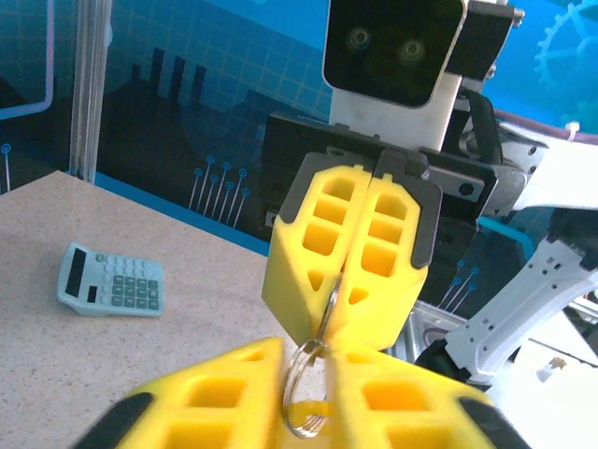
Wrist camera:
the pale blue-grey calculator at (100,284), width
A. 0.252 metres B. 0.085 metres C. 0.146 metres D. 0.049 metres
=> C. 0.146 metres
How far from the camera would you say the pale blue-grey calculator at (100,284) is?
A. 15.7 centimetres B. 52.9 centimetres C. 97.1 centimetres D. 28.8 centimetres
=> B. 52.9 centimetres
